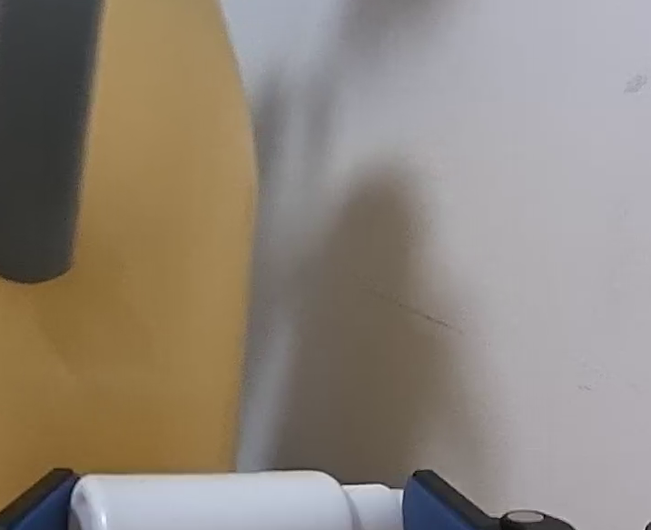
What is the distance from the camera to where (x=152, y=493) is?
4.44 inches

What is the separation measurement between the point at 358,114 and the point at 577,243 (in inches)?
5.70

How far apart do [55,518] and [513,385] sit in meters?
0.18

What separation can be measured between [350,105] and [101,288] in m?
0.21

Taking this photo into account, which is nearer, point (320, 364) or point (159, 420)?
point (159, 420)

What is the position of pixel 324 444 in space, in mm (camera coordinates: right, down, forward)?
(0, 92, 343)

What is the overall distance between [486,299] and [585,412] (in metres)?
0.06

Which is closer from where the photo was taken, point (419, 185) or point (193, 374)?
point (193, 374)

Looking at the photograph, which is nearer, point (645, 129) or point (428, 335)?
point (645, 129)

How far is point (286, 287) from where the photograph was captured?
15.01 inches

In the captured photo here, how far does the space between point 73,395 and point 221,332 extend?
4.9cm

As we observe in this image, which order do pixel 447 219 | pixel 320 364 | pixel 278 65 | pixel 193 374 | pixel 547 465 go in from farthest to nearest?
pixel 278 65 > pixel 320 364 > pixel 447 219 > pixel 547 465 > pixel 193 374

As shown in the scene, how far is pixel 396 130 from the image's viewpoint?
30.0 centimetres

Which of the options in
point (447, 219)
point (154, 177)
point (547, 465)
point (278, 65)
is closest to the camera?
point (154, 177)

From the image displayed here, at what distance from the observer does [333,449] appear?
336 millimetres

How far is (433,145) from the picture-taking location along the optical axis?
0.28m

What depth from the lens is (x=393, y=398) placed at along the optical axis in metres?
0.30

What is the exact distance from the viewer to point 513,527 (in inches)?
3.80

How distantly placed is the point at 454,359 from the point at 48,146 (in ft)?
0.62

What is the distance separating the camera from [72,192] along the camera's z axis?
5.07 inches

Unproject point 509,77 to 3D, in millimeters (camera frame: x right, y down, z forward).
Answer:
(70, -71, 242)

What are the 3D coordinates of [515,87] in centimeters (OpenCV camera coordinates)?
(7.1, -6.6, 24.0)

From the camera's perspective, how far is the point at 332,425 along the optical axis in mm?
337
